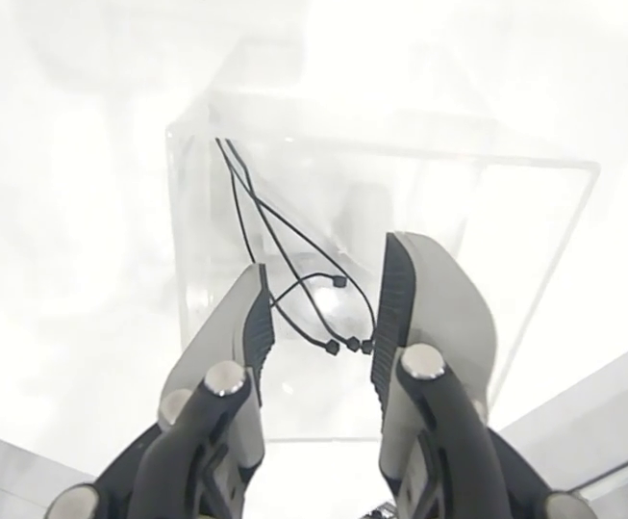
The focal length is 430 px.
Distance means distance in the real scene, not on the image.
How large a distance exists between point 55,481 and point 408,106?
4.795ft

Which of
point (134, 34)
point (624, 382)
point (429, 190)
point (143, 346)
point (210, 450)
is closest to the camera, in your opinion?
point (210, 450)

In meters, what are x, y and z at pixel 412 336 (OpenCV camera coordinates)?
(0.022, 0.017, 0.093)

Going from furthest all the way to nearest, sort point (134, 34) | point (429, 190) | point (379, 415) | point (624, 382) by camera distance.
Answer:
point (624, 382) → point (379, 415) → point (429, 190) → point (134, 34)

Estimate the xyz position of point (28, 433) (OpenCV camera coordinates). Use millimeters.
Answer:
(-118, 72, 178)

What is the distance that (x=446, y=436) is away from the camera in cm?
7.3

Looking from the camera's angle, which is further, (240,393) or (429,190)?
(429,190)

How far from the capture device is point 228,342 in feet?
0.32

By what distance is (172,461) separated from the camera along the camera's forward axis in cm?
7.1

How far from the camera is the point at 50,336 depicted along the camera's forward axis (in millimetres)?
155

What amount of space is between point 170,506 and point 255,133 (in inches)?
3.78

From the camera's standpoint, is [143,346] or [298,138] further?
[143,346]

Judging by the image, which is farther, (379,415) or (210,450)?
(379,415)

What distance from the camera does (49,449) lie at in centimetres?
18.3

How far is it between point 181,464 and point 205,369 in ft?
0.08

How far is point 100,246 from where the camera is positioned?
139mm

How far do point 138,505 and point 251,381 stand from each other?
0.03 metres

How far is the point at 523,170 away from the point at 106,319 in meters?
0.15

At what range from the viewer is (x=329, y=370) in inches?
6.84

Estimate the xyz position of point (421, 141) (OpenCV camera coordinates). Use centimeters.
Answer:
(3.3, -3.6, 13.1)

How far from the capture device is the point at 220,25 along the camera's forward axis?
0.366ft

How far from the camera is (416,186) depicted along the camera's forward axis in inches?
5.43

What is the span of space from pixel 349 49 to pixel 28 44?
8.2 centimetres
